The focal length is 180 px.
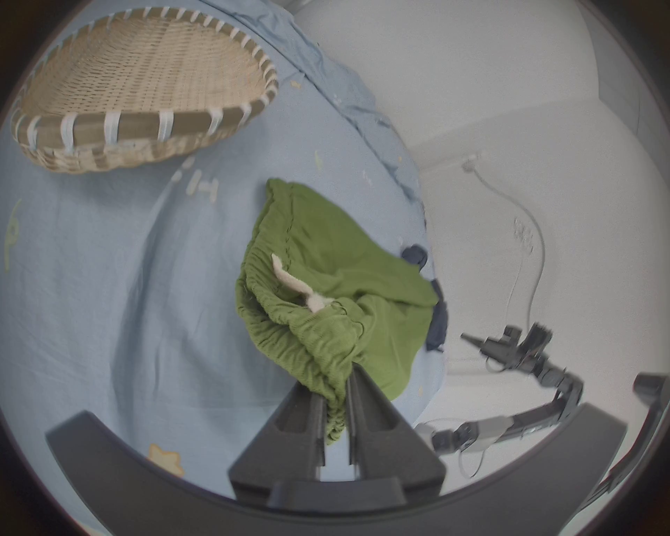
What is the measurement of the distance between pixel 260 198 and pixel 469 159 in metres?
1.51

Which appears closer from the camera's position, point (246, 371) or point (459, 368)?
point (246, 371)

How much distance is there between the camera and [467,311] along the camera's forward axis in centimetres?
79.6

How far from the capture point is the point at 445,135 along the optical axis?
49.90 inches

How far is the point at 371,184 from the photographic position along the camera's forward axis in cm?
47.8

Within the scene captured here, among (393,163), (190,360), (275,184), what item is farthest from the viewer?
(393,163)

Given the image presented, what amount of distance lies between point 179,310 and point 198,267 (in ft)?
0.12

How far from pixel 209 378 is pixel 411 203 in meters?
1.03

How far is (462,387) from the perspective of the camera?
2.227ft

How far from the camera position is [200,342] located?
117 mm

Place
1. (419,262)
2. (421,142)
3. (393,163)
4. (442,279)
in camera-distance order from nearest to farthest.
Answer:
1. (419,262)
2. (393,163)
3. (442,279)
4. (421,142)

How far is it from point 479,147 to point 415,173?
32.66 inches

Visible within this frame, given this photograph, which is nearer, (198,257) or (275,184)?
(198,257)

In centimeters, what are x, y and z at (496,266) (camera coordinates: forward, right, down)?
(75.4, 84.4, -0.9)

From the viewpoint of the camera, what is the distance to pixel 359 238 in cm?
29.4

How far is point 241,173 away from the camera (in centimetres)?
17.4

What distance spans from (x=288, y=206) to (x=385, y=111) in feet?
5.53

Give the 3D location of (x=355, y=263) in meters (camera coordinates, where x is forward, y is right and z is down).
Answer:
(0.272, 0.031, -0.008)

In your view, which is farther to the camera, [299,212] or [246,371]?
[299,212]

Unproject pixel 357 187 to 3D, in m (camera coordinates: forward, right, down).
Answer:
(0.398, 0.052, -0.188)

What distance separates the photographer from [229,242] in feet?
0.50

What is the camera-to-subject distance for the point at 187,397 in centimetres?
9.5
